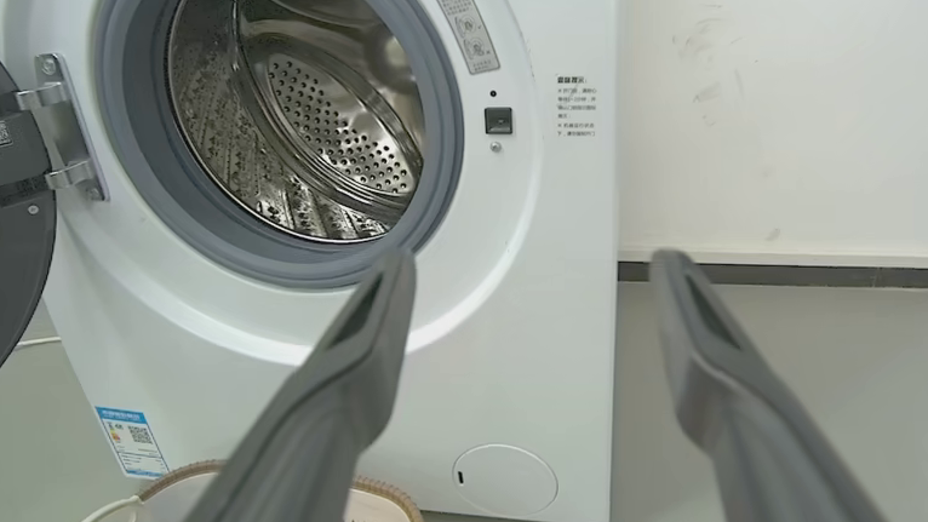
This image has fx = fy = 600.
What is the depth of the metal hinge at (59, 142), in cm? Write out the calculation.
Physical size ≈ 11.3 cm
Endpoints: (35, 66), (74, 187)
Size in pixels = √((74 − 35)² + (187 − 66)²) = 127 px
Depth = focal length × physical size / size in pixels = 600 × 11.3 / 127 = 53.4 cm
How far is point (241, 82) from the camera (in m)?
0.809
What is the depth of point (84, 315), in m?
0.633
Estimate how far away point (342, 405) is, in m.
0.081
